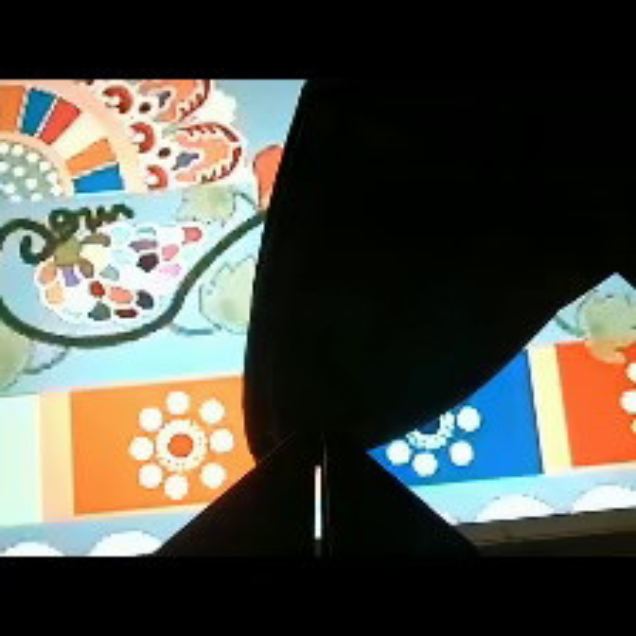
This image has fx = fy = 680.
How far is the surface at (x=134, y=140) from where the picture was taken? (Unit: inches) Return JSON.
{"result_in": 16.7}
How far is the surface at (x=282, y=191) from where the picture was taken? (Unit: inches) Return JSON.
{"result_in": 15.6}
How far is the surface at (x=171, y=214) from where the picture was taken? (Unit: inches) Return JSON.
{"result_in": 16.5}
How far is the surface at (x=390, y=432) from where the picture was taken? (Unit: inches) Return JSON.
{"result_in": 13.7}
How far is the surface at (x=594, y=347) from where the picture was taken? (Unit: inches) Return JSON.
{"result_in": 15.4}
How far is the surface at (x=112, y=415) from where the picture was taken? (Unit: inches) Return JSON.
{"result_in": 15.9}
